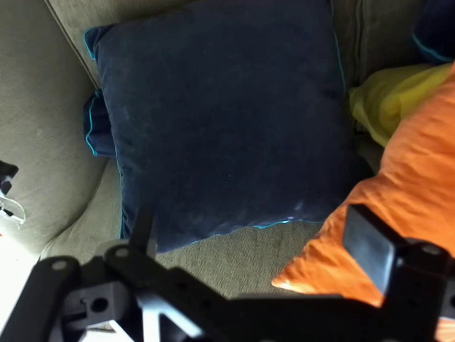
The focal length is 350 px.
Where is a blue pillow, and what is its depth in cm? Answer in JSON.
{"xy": [220, 71], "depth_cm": 50.5}
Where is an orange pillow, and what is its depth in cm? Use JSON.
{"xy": [427, 193], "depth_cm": 36.9}
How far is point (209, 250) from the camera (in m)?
0.683
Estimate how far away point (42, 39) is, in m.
0.695
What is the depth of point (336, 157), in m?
0.495
